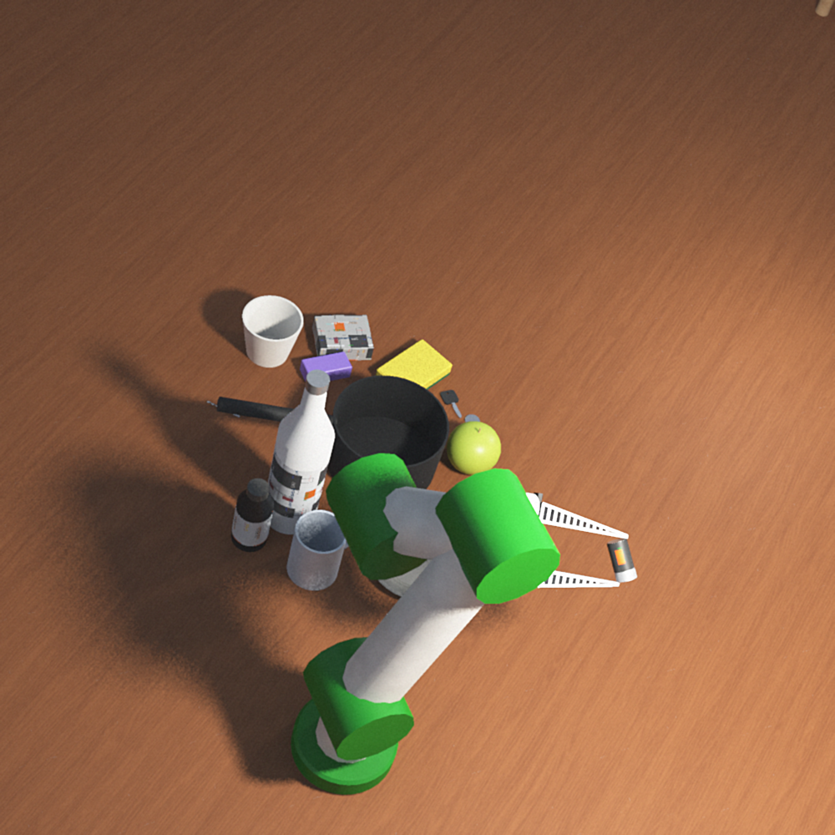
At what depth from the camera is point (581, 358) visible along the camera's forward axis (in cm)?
267.0

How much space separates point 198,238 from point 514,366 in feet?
1.806

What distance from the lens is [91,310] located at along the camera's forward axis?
8.345ft

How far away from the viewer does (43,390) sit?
7.976 ft

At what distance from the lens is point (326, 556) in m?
2.239

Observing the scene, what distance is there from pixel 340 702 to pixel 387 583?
32.9 centimetres

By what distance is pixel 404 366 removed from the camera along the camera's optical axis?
8.391ft

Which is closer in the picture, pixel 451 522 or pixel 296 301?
pixel 451 522

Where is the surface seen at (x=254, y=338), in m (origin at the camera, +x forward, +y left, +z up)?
(2.480, 0.244, 0.118)

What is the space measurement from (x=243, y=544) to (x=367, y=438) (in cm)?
28.1

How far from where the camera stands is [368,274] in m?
2.700

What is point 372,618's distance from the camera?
2.291 metres

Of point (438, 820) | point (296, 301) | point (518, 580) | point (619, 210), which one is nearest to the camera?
point (518, 580)

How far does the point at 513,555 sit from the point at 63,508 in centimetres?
78.4

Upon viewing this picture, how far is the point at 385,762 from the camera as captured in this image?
2118mm

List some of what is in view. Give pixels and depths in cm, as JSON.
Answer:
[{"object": "pot", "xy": [375, 423], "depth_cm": 250.2}, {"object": "mug", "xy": [316, 550], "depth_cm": 233.9}]

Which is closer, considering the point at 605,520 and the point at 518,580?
the point at 518,580

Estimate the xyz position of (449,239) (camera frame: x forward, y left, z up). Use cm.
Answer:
(278.5, -5.4, 29.9)
